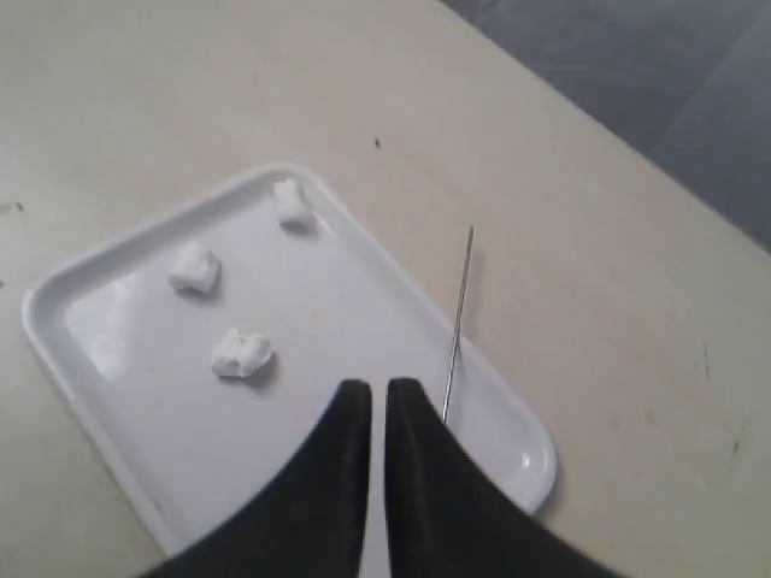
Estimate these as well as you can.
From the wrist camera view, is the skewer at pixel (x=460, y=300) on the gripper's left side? no
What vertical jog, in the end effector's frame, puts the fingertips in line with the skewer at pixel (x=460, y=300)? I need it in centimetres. For the arm to point straight at the skewer at pixel (x=460, y=300), its up/down shift in the gripper frame is 8.7 centimetres down.
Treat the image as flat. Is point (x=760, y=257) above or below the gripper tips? Point (x=760, y=257) appears above the gripper tips in the image.
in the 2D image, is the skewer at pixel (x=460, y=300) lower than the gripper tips No.
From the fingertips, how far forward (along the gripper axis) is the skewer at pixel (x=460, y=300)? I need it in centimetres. The along-axis distance from the fingertips to the skewer at pixel (x=460, y=300) works out to 25.5 centimetres.
